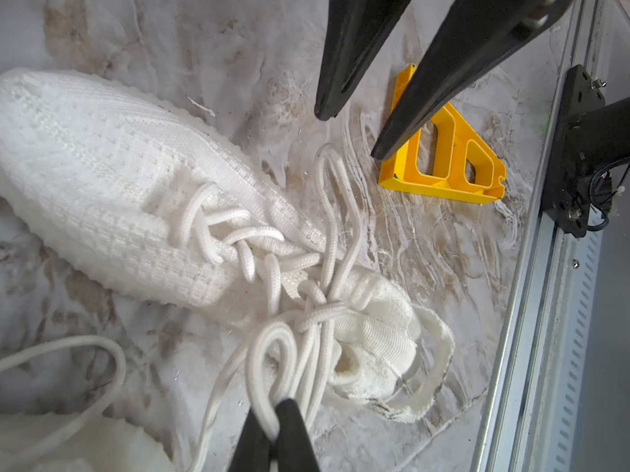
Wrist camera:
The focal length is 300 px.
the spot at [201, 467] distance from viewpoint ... 14.2 centimeters
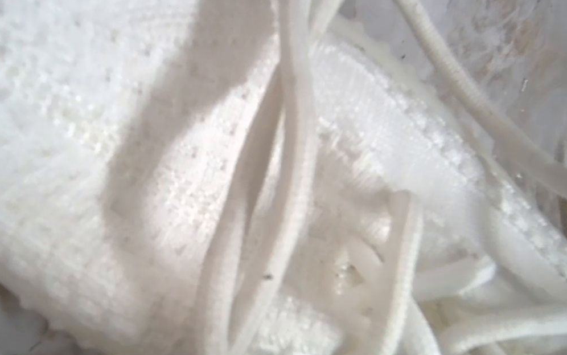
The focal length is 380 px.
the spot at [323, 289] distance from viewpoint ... 7.3 centimeters
